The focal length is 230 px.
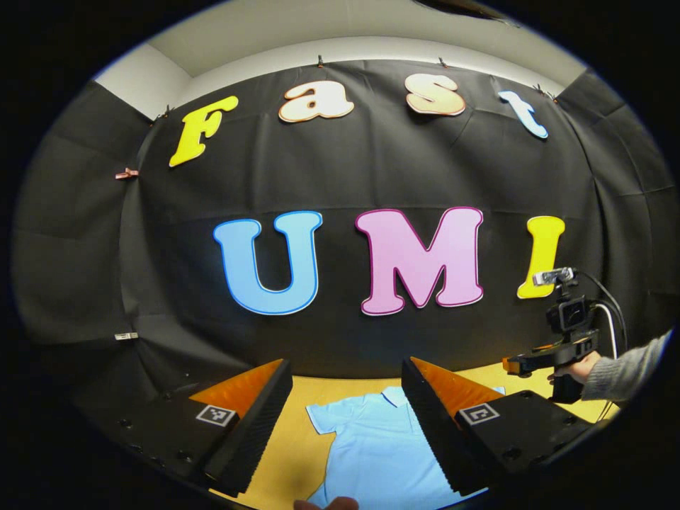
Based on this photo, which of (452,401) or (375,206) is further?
(375,206)

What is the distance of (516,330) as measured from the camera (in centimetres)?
54.9

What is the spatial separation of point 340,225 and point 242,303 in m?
0.392

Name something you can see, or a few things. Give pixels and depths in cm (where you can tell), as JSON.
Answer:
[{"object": "desk", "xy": [319, 386], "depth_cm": 65.8}, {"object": "shirt", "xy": [375, 440]}, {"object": "grey sleeve", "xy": [627, 365]}]

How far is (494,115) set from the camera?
49.3 cm

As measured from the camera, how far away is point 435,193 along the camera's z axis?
0.544 m

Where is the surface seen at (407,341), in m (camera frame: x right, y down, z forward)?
(0.199, 0.292, 0.606)

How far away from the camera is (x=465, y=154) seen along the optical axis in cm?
52.4

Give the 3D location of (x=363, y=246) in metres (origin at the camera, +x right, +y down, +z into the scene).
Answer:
(0.060, -0.026, 0.575)

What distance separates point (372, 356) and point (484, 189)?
0.662 meters

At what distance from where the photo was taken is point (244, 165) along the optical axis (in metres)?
0.593

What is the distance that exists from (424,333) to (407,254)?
0.903 feet

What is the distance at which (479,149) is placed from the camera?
0.512 metres

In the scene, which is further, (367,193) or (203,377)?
(203,377)

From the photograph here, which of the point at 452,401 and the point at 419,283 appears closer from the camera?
the point at 452,401

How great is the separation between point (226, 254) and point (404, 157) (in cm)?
59.5

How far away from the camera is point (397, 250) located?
0.560 m

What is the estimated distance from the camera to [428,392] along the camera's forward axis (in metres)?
0.088
